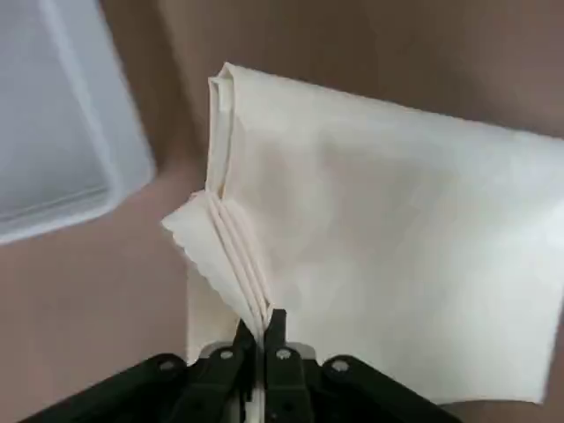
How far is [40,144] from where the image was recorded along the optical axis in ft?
0.896

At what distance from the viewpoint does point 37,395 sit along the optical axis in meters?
0.312

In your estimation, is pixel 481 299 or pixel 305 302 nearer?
pixel 305 302

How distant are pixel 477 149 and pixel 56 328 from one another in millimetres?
354

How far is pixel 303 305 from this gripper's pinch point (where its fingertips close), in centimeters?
2.2

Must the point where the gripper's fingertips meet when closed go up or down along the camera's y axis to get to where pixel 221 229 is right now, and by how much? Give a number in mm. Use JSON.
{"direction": "up", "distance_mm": 45}

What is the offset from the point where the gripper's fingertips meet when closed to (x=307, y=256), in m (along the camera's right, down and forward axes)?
(0.020, -0.032, 0.008)

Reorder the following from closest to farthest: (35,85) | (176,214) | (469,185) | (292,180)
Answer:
1. (176,214)
2. (292,180)
3. (469,185)
4. (35,85)

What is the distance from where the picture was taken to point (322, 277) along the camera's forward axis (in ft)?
0.552

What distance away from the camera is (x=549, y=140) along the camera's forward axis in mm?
185

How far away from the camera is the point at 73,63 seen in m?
0.167

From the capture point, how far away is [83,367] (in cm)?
31.0

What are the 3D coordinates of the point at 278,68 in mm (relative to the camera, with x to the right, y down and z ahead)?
(-4, -117, 269)

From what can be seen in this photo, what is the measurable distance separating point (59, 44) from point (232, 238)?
0.131m

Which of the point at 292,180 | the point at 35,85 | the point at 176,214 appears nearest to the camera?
the point at 176,214

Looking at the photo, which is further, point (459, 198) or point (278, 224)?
point (459, 198)

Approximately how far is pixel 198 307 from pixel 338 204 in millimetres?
82

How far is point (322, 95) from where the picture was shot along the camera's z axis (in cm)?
15.7

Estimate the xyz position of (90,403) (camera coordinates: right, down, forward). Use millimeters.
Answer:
(-49, 47, 86)

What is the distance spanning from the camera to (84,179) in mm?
280

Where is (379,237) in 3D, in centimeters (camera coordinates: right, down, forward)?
(5.0, 1.1, 18.0)

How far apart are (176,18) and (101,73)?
96 mm

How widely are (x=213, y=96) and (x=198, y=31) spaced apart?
0.148m

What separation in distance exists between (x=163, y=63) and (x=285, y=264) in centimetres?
19.5

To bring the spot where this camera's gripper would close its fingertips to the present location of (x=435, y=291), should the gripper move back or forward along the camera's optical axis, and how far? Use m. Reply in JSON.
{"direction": "forward", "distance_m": 0.040}

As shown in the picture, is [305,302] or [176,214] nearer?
[176,214]

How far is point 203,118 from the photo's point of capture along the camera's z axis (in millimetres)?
270
